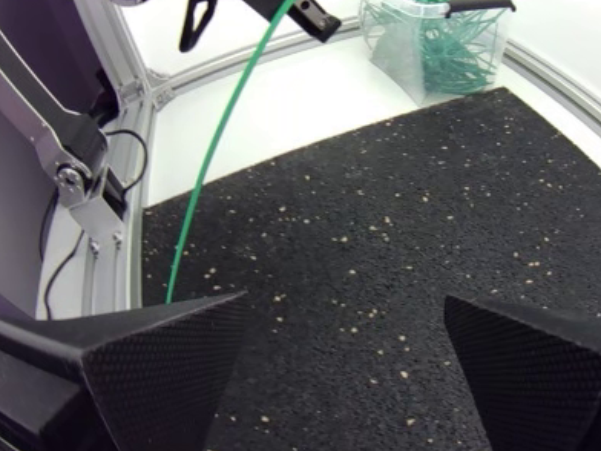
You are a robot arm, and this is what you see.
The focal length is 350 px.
Operator: Is the point at (554, 287) at a shallower depth than the point at (264, 77)?
Robot: yes
Operator: Estimate depth: the point at (223, 427).
Robot: 266 mm
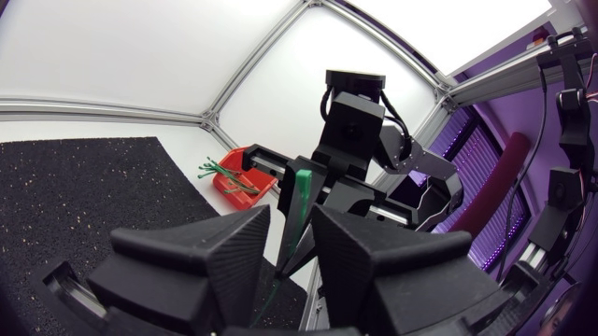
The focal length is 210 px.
Operator: Is the point at (436, 246) at a shallower depth than the point at (151, 189)?
Robot: yes
Operator: Estimate depth: the point at (199, 72).
Robot: 669 mm
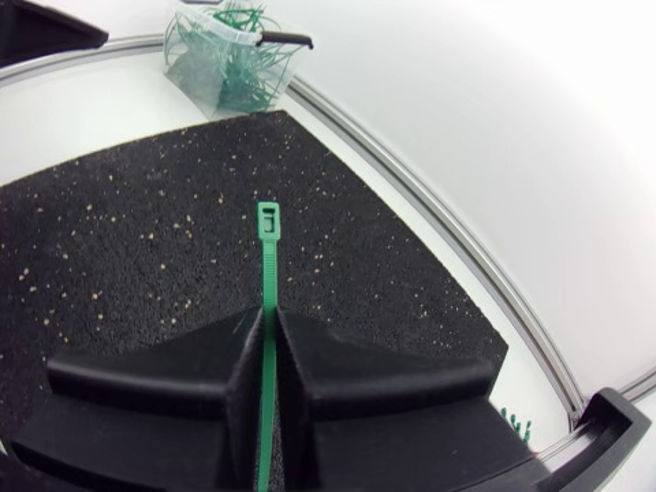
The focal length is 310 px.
Operator: Is the point at (151, 18) at a shallower depth than the speckled black mat at (94, 274)?
Robot: no
Operator: Estimate depth: the point at (186, 119).
Robot: 442 mm
